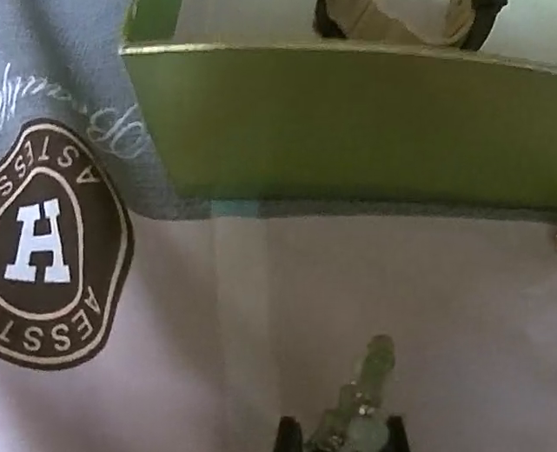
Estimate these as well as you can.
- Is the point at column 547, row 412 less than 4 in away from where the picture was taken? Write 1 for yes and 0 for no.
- 0
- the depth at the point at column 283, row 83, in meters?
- The camera is 0.116 m from the point at column 283, row 83.
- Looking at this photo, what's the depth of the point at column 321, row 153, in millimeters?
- Its depth is about 144 mm.
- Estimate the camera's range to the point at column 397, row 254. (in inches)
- 6.4 in or so.
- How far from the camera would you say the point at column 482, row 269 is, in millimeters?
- 160 mm from the camera.
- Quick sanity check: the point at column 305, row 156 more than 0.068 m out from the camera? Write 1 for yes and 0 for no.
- 1
